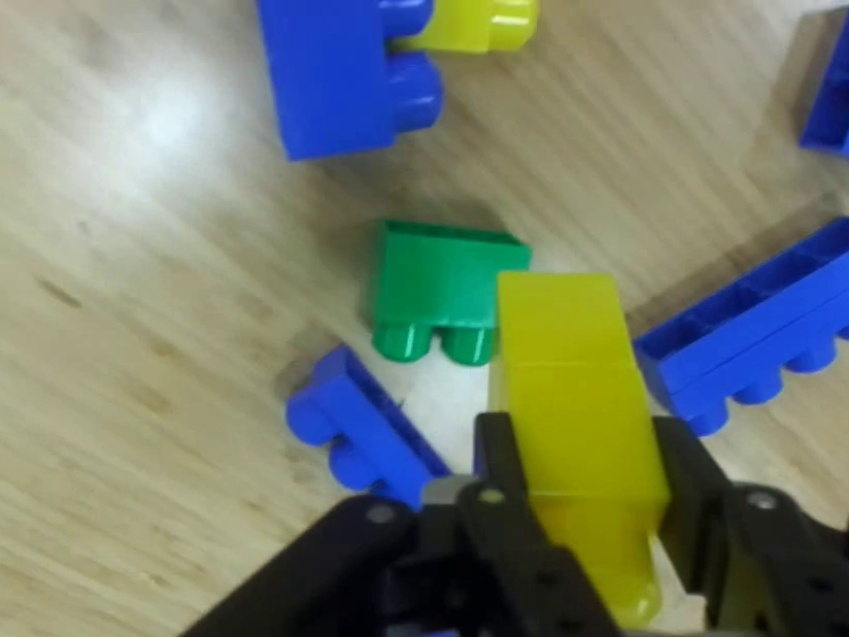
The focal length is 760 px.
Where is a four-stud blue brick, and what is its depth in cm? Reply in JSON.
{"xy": [779, 323], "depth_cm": 35.8}
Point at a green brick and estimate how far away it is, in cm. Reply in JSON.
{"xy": [446, 280], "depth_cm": 31.4}
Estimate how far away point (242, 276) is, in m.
0.33
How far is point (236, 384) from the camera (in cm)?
34.6
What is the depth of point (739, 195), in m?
0.37
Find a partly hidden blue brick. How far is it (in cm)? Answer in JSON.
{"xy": [373, 433], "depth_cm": 33.1}
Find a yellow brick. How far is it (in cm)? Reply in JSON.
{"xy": [572, 408], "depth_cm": 16.1}
